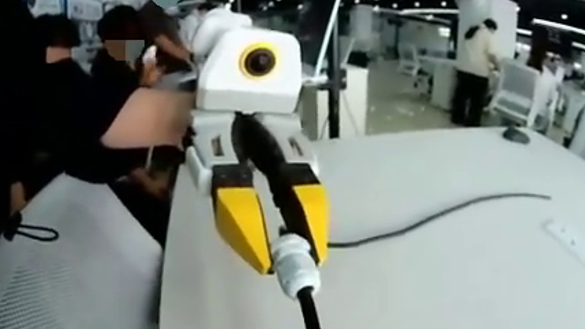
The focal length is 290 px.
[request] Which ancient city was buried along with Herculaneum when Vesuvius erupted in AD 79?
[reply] Pompeii
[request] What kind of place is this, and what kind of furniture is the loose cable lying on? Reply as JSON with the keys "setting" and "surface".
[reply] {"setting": "office or workshop", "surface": "table"}
[request] Let me know the depth of the gland seen at 291,259. (in millimetres)
[reply] 143 millimetres
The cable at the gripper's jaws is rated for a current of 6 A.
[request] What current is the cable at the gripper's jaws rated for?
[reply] It is rated for 6 A.
[request] Give your best guess for how wide the gland seen at 291,259 is. (in millimetres)
[reply] 21 millimetres
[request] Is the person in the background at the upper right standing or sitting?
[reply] The person at the upper right is standing.
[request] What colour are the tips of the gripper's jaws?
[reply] The tips of the gripper's jaws are yellow.
